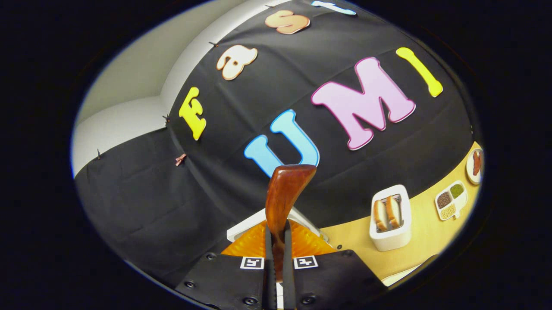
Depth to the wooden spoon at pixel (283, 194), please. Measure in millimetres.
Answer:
97 mm
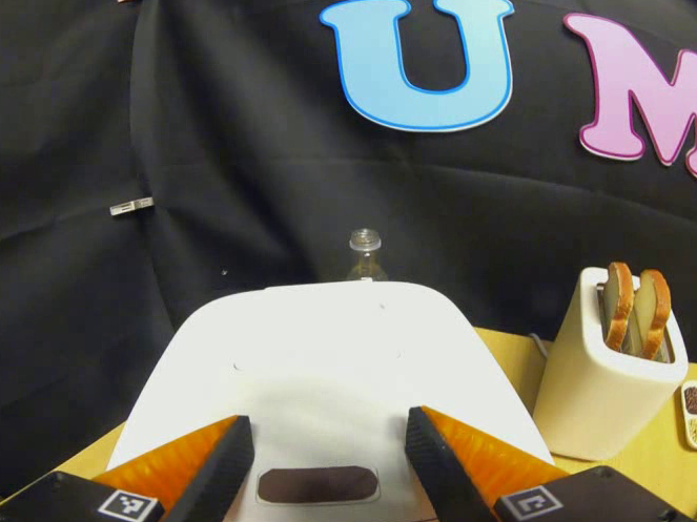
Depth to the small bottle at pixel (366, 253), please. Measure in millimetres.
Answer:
463 mm
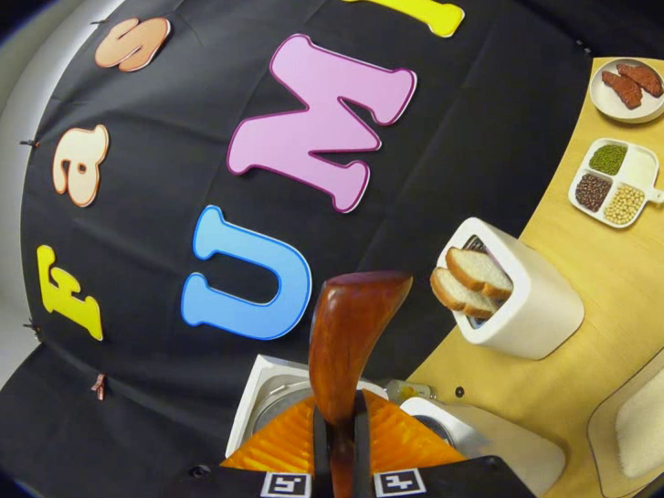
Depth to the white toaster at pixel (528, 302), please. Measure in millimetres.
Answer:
277 mm
